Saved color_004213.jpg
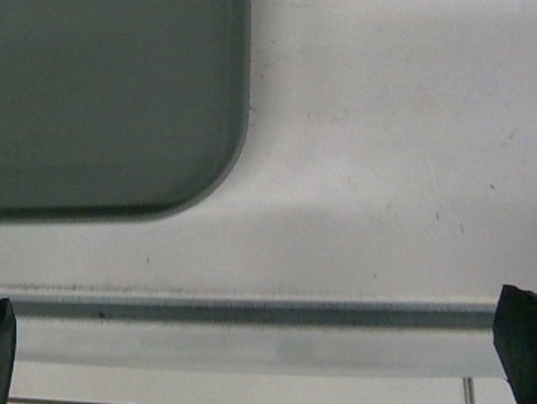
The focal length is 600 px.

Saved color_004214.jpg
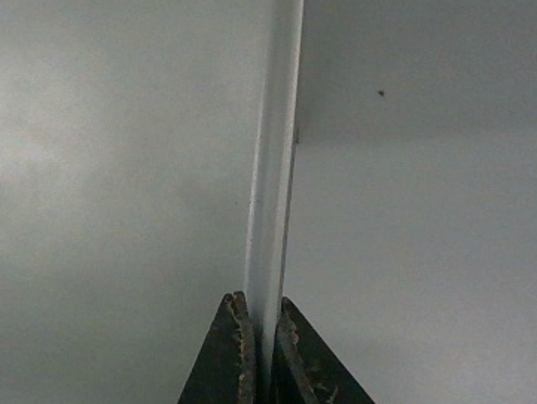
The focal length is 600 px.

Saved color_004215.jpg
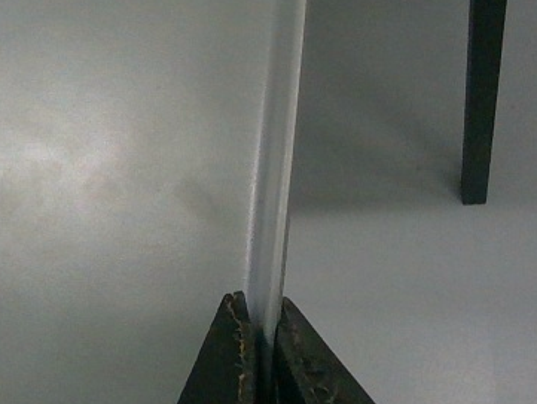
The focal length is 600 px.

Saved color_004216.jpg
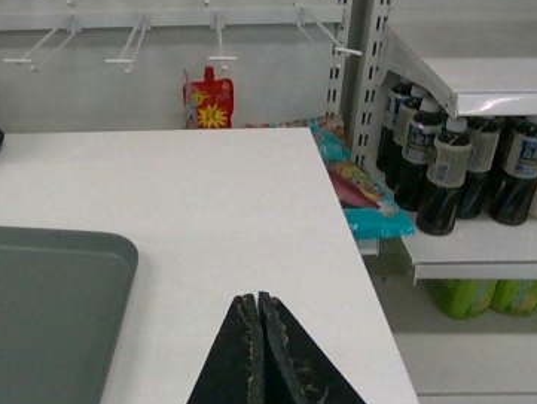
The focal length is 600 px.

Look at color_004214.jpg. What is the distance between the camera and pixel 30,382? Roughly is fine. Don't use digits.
Eleven centimetres.
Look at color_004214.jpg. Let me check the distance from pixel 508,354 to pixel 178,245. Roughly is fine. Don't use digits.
Ninety-three centimetres.
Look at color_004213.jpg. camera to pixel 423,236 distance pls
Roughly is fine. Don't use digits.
Seventeen centimetres.
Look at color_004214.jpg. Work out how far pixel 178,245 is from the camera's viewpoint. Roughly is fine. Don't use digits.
Eleven centimetres.
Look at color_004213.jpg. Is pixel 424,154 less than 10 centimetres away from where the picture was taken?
No.
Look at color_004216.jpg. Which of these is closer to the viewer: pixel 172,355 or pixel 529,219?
Pixel 172,355.
